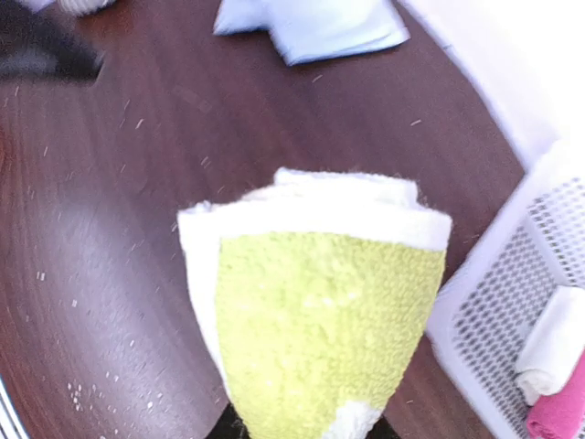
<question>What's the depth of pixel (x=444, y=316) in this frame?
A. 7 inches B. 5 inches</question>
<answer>A. 7 inches</answer>
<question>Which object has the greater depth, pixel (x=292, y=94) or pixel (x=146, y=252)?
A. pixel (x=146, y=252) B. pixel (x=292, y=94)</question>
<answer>B. pixel (x=292, y=94)</answer>
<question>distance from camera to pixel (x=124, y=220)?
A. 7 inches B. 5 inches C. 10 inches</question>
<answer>C. 10 inches</answer>
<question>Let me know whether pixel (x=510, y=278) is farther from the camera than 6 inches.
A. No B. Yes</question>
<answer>B. Yes</answer>
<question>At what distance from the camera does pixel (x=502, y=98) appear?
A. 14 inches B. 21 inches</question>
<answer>A. 14 inches</answer>
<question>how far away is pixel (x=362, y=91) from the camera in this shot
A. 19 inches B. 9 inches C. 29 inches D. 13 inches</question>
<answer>D. 13 inches</answer>
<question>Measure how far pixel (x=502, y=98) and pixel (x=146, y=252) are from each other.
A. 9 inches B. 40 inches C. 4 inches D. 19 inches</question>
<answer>D. 19 inches</answer>
